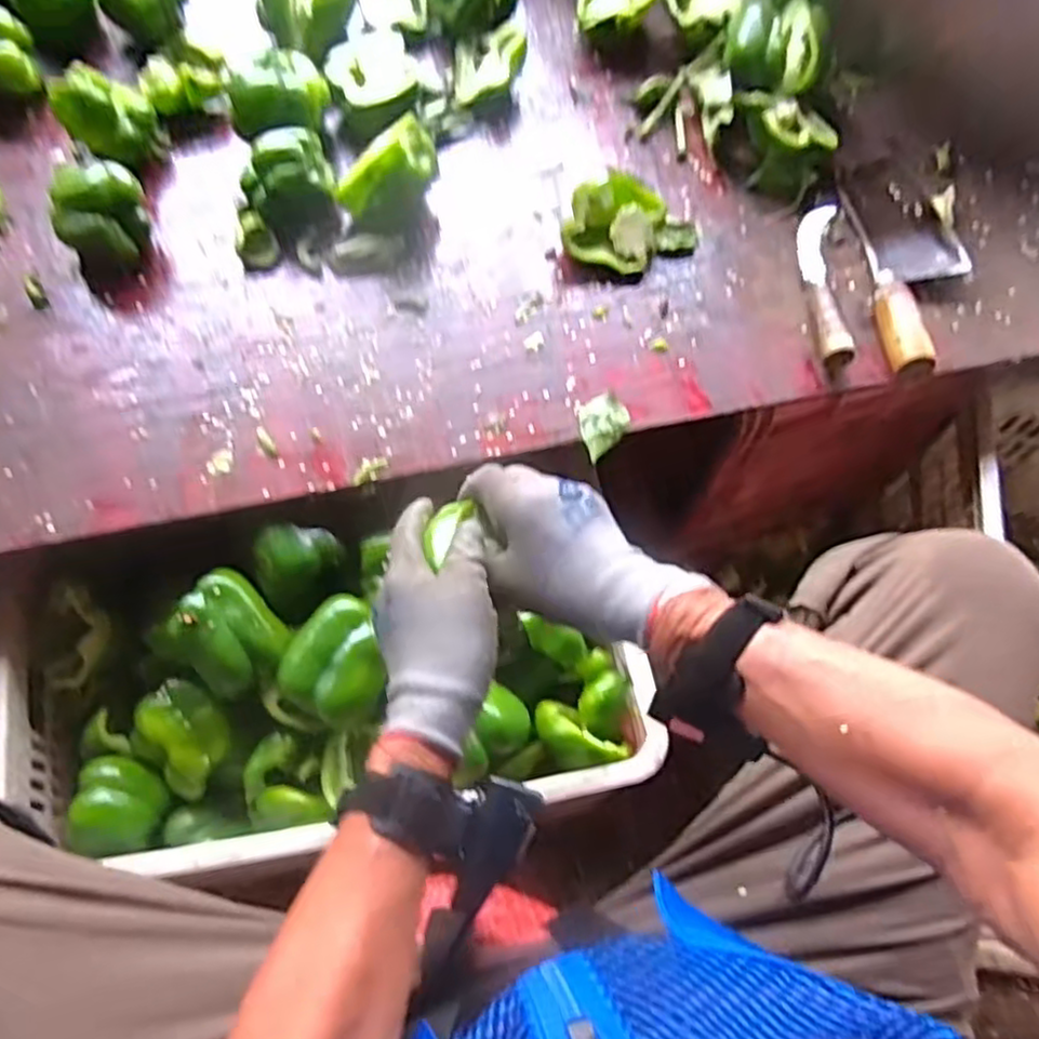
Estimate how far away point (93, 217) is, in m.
0.611
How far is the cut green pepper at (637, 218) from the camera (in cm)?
66.1
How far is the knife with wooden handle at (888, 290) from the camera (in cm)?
66.2
